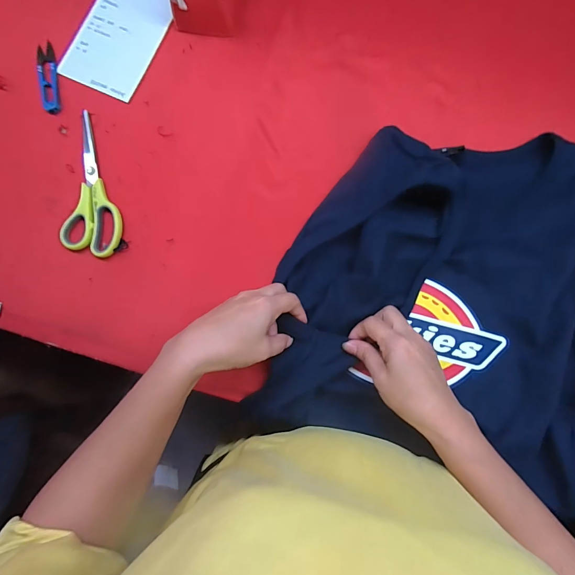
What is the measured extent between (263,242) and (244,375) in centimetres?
16.1

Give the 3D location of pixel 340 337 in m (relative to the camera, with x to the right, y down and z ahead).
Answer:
(0.058, 0.055, 0.379)

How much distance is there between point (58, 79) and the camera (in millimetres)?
450

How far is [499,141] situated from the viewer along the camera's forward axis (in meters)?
0.42

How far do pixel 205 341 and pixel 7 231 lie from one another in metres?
0.33

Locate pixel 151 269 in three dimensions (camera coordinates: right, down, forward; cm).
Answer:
(-16.5, -2.1, 41.9)

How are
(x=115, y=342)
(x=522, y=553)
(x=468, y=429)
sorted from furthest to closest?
(x=115, y=342) → (x=468, y=429) → (x=522, y=553)

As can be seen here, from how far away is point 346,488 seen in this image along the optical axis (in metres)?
0.24

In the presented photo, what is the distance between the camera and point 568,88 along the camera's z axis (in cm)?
44.0

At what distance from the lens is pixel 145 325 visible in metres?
0.41

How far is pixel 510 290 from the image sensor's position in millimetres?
387

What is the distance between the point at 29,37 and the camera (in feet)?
1.49

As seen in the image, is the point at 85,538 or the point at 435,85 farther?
the point at 435,85

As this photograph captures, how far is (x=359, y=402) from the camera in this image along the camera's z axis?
38.2cm

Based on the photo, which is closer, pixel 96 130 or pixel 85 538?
pixel 85 538

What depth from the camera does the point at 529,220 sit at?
39.5 centimetres

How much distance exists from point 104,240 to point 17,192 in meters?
0.13

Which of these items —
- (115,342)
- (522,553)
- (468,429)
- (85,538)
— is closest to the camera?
(522,553)

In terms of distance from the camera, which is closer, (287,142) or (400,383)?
(400,383)

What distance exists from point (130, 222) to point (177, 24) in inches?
10.35

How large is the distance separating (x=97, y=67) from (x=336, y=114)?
1.035ft

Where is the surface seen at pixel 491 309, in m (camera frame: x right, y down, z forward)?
(0.232, 0.025, 0.392)

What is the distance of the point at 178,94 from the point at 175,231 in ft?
0.60
